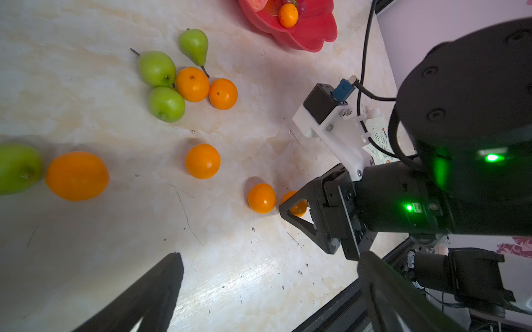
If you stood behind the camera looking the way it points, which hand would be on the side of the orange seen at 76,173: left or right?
left

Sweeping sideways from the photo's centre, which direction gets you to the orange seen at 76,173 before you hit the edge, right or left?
left

